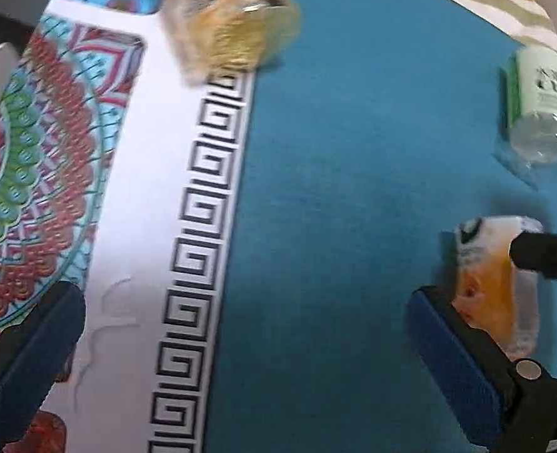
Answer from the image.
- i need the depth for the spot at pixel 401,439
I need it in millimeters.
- 202 mm.
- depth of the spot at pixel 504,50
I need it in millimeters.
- 320 mm.
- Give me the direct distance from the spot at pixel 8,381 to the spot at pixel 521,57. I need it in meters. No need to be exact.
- 0.38 m.
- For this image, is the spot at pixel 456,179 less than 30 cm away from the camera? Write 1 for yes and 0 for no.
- 1
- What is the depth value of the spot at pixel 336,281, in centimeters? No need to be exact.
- 20 cm.
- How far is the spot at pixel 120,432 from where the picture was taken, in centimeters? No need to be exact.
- 15 cm.
